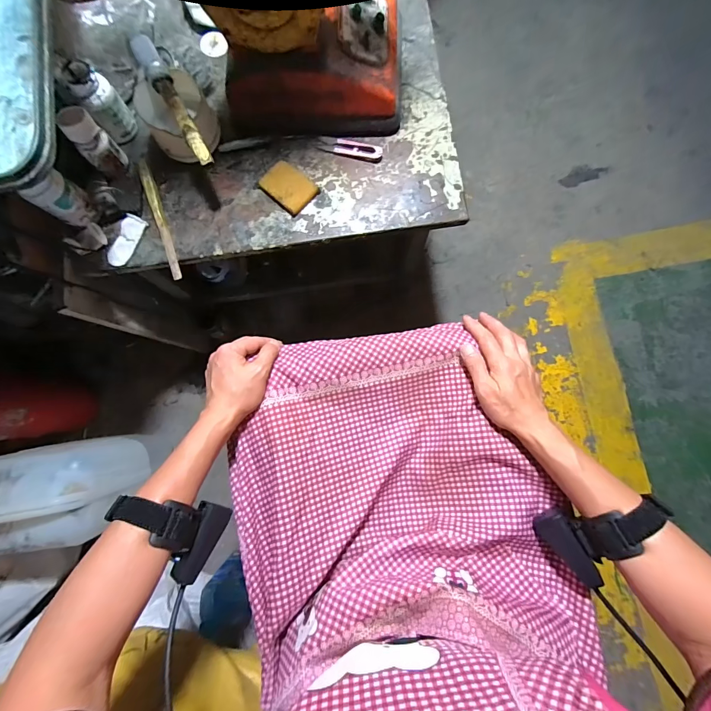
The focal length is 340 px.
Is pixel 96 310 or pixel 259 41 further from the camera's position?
pixel 96 310

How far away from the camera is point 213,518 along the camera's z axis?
1.124 feet

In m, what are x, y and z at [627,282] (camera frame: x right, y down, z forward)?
(0.680, -0.181, 0.866)

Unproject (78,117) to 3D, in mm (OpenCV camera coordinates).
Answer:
(-331, -283, 410)

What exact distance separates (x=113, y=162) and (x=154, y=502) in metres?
0.453

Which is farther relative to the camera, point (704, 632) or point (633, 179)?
point (633, 179)

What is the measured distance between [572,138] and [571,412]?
73.0 cm

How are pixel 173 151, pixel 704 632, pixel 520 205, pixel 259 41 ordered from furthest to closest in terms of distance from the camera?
pixel 520 205, pixel 173 151, pixel 259 41, pixel 704 632

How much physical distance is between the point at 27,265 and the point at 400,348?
0.461 meters

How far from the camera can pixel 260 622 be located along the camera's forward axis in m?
0.348

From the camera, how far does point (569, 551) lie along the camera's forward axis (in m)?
0.342

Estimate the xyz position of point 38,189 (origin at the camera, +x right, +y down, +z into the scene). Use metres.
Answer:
(-0.377, -0.197, 0.408)

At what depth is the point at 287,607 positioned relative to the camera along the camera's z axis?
1.113 ft

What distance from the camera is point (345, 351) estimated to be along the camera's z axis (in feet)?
1.323

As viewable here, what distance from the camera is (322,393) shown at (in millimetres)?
402

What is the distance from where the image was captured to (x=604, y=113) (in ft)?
3.033

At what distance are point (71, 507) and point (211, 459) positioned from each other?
1.229ft

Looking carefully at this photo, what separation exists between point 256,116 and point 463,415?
48.3 centimetres

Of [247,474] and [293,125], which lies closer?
[247,474]

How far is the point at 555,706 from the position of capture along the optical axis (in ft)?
0.612

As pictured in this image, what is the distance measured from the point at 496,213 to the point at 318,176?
0.605 meters

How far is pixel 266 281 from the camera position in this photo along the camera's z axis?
0.857 meters

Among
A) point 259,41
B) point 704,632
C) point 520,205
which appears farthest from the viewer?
point 520,205
